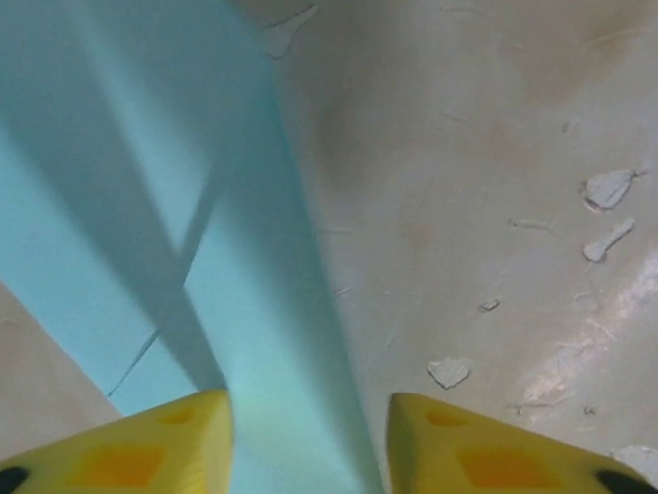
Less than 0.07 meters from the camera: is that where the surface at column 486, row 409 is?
no
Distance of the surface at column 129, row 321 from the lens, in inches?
Depth: 4.6 inches.
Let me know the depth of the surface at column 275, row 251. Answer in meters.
0.111 meters.
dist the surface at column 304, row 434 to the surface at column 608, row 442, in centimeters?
6.2 centimeters
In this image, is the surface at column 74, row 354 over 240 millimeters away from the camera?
no
